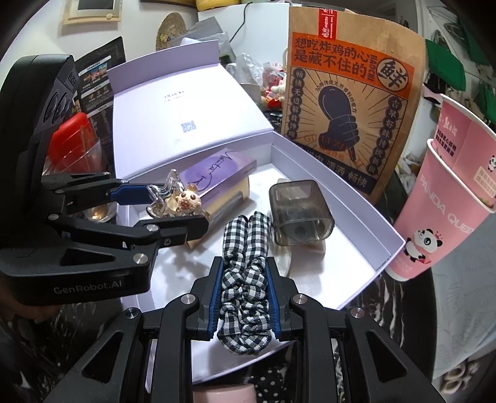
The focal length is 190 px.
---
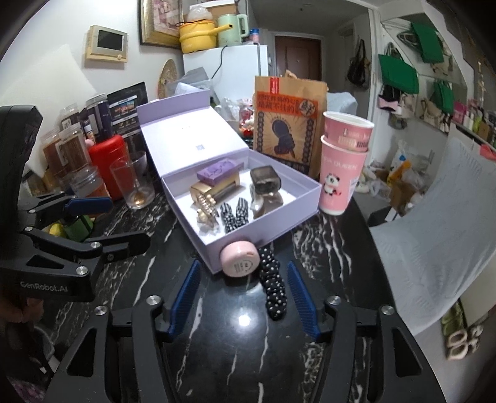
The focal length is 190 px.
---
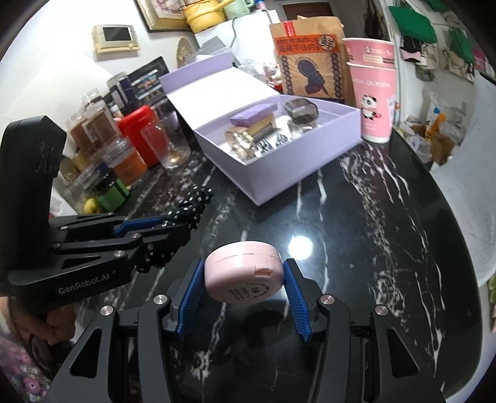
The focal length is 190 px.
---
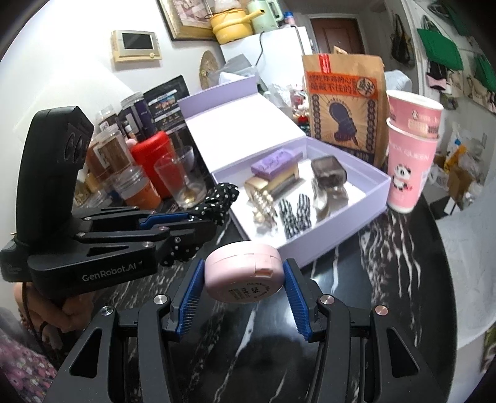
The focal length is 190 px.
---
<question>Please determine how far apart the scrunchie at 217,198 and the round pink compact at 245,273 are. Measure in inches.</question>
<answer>4 inches</answer>
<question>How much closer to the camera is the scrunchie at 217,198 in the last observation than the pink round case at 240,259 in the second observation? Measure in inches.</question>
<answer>2 inches</answer>
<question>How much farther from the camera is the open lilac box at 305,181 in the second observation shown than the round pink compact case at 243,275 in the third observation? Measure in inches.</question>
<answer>10 inches</answer>
